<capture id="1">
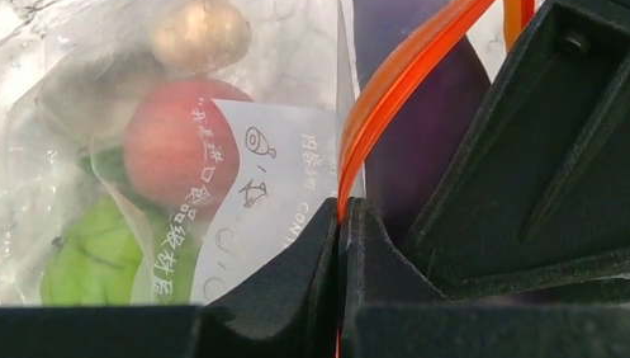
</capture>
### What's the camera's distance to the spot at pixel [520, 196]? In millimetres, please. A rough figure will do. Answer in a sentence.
The distance from the camera to the spot at pixel [520, 196] is 120 mm.

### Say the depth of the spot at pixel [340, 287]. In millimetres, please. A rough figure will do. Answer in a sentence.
The distance between the lens and the spot at pixel [340, 287] is 87 mm.

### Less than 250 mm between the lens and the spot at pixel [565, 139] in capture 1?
Yep

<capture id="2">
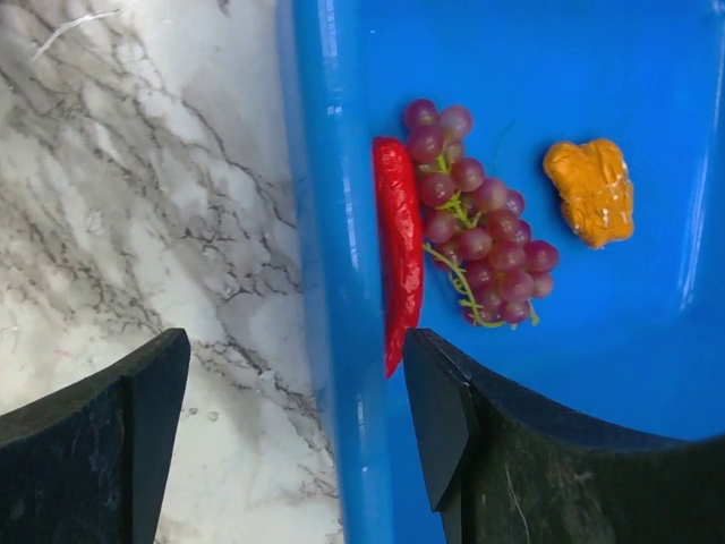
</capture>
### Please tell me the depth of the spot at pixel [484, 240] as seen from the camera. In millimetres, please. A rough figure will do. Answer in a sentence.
Seen from the camera, the spot at pixel [484, 240] lies at a depth of 270 mm.

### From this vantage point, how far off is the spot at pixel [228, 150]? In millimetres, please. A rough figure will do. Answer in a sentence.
Relative to the camera, the spot at pixel [228, 150] sits at a depth of 238 mm.

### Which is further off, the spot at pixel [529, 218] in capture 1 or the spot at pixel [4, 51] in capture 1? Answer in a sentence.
Of the pair the spot at pixel [529, 218] in capture 1 and the spot at pixel [4, 51] in capture 1, the one farther out is the spot at pixel [4, 51] in capture 1.

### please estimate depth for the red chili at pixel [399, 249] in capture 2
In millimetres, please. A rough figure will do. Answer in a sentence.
The camera sees the red chili at pixel [399, 249] in capture 2 at a depth of 258 mm.

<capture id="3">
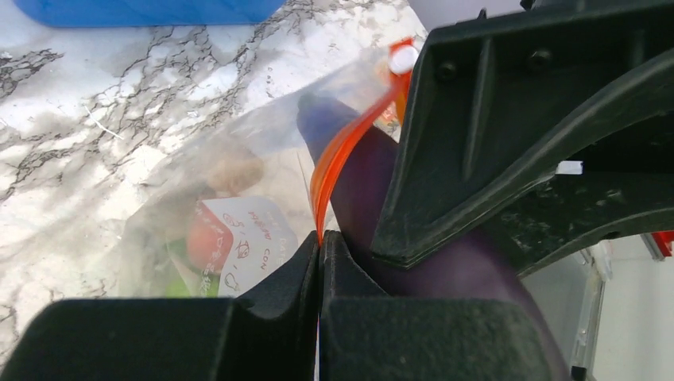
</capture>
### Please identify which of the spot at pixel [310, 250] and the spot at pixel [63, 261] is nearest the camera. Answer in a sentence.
Out of the spot at pixel [310, 250] and the spot at pixel [63, 261], closest to the camera is the spot at pixel [310, 250].

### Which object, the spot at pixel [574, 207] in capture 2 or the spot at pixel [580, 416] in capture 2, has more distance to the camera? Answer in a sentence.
Checking the spot at pixel [574, 207] in capture 2 against the spot at pixel [580, 416] in capture 2, the farther from the camera turns out to be the spot at pixel [574, 207] in capture 2.

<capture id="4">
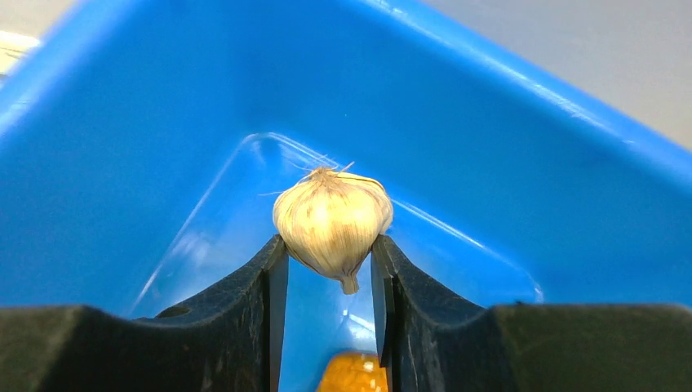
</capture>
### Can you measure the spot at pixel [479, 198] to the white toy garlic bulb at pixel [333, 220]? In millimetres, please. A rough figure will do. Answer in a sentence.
Taking depth into account, the spot at pixel [479, 198] and the white toy garlic bulb at pixel [333, 220] are 128 mm apart.

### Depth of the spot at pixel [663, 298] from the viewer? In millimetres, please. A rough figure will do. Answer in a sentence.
As far as I can tell, the spot at pixel [663, 298] is 178 mm from the camera.

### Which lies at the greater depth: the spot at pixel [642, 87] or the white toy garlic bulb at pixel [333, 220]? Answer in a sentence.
For the spot at pixel [642, 87] versus the white toy garlic bulb at pixel [333, 220], the deeper object is the spot at pixel [642, 87].

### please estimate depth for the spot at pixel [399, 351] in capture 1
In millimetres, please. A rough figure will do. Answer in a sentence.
In camera coordinates, the spot at pixel [399, 351] in capture 1 has a depth of 33 mm.

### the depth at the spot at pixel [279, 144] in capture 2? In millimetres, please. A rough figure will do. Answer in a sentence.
Relative to the camera, the spot at pixel [279, 144] in capture 2 sits at a depth of 248 mm.

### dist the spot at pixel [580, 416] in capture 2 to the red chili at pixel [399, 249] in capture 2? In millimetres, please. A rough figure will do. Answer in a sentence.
Measured in 3D, the distance from the spot at pixel [580, 416] in capture 2 to the red chili at pixel [399, 249] in capture 2 is 181 mm.

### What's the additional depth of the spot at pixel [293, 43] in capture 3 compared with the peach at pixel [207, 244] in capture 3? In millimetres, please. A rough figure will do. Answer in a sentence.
Seen from the camera, the spot at pixel [293, 43] in capture 3 lies further off than the peach at pixel [207, 244] in capture 3 by about 134 mm.

